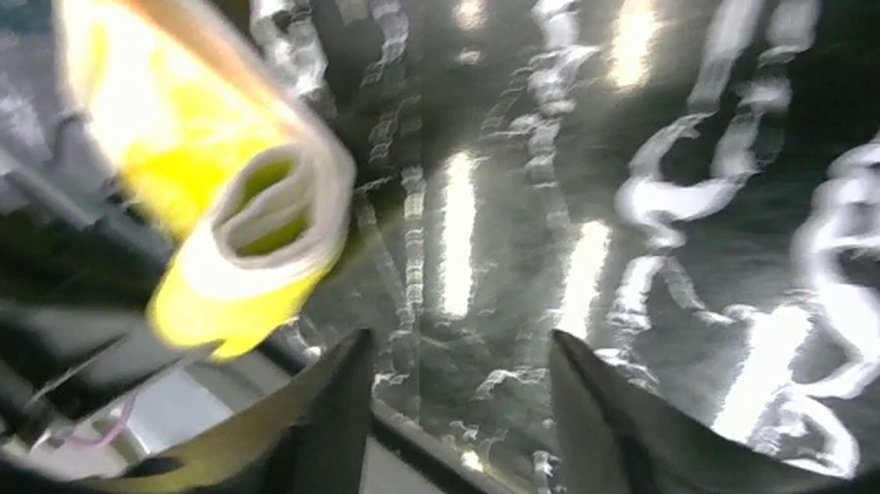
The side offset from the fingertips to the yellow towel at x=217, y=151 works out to 9 cm left.
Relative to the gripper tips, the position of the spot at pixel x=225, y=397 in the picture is lower.
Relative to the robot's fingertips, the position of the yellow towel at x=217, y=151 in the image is higher.
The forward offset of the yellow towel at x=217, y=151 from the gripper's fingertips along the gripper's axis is 10 cm.
